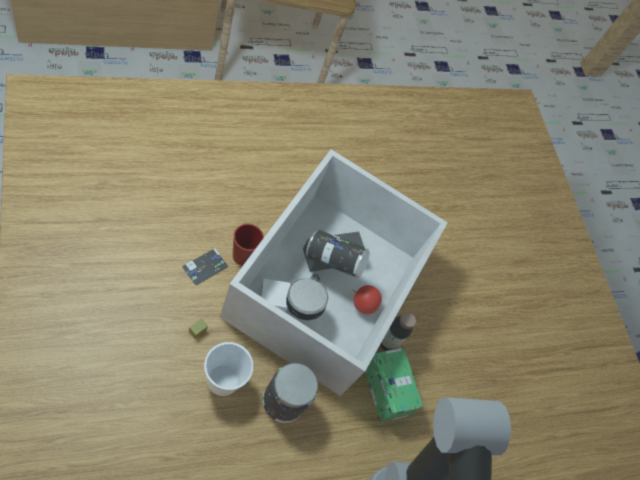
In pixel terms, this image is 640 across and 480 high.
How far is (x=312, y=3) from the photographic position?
2202mm

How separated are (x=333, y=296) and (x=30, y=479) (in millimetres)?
689

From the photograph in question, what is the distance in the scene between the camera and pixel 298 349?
1323 millimetres

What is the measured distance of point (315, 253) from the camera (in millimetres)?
1408

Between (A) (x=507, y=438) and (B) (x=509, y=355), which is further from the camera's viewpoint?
(B) (x=509, y=355)

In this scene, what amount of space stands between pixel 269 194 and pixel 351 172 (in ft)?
0.72

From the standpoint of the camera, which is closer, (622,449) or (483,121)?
(622,449)

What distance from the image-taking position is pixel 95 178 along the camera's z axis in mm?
1487

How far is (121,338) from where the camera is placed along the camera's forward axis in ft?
4.38

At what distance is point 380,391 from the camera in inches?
53.59

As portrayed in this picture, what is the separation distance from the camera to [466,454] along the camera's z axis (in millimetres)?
985

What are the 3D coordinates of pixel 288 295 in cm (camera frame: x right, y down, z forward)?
(-6.4, 11.3, 136.3)

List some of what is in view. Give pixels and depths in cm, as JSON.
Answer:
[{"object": "jar", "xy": [290, 392], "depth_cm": 124.1}, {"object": "bottle", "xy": [398, 331], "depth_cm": 138.2}]

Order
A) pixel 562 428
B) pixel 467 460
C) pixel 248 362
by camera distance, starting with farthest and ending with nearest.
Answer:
pixel 562 428 → pixel 248 362 → pixel 467 460

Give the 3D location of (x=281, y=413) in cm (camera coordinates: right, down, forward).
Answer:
(-7.3, 33.0, 127.7)

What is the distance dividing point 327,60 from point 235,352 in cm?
143.6

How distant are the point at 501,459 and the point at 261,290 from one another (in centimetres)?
61.7

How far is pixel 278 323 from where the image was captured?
4.205ft
